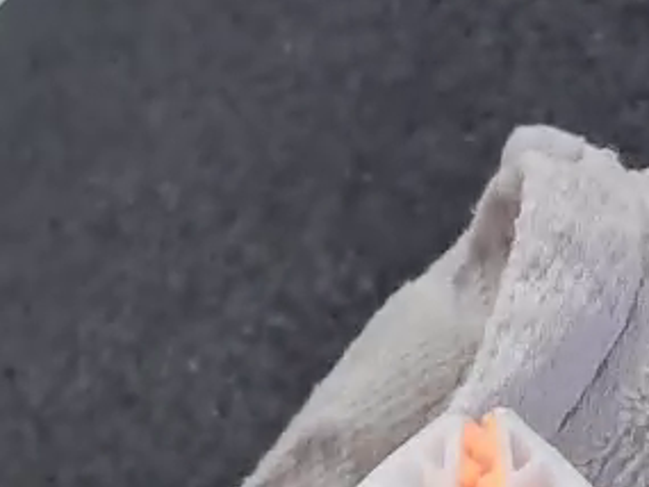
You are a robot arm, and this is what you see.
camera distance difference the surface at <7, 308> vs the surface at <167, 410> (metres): 0.063
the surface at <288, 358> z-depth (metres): 0.241
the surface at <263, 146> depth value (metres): 0.284
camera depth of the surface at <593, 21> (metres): 0.238
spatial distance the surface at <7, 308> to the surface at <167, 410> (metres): 0.083
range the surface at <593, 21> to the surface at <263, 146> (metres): 0.083
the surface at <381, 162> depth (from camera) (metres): 0.255
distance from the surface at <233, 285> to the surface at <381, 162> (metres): 0.041
